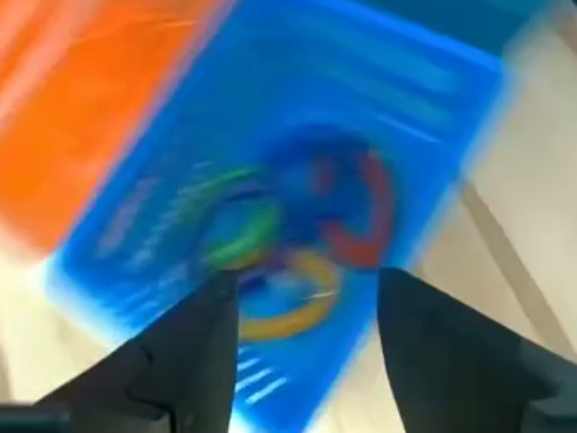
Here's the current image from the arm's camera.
How far forward until the jaws are level with the orange basket at [12, 127], in centimetres?
roughly 17.9 cm
Before grasping the orange basket at [12, 127], should you move the gripper right? Answer yes or no.
no
